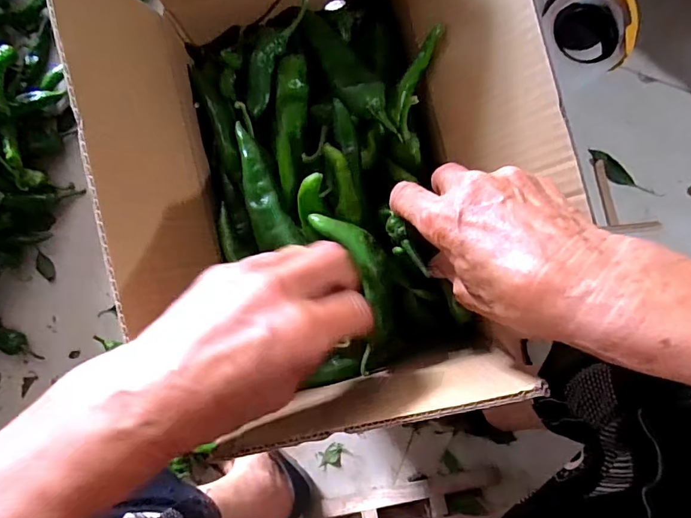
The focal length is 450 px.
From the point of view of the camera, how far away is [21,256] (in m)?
0.643

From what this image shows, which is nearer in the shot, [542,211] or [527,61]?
[542,211]

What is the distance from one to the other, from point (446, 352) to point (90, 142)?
26.8 centimetres

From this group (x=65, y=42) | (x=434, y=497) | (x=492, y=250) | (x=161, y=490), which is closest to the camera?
(x=492, y=250)

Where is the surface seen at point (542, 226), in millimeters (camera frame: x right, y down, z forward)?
(92, -15, 212)

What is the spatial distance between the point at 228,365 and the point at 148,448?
0.149ft

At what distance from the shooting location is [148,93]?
297 millimetres

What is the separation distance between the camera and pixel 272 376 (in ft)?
0.673

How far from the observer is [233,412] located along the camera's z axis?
0.661 ft

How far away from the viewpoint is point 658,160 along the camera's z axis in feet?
2.138

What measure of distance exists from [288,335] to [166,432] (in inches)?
2.51

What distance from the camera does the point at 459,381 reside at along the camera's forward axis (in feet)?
0.873

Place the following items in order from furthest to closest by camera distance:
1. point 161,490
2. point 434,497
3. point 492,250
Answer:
point 434,497
point 161,490
point 492,250

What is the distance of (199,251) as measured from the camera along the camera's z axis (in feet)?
1.008

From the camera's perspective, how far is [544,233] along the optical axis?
210 mm

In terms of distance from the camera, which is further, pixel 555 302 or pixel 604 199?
pixel 604 199

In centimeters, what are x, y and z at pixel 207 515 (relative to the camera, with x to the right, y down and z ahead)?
(-12.5, 23.3, 41.0)

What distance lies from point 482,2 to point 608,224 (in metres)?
0.484

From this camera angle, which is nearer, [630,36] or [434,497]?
[630,36]

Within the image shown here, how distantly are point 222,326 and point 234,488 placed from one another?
366mm

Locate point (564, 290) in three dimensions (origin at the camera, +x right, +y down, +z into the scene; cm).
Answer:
(9.5, 1.4, 19.7)

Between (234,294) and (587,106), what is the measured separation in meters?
0.624

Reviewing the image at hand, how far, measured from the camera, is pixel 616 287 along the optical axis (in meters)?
0.191
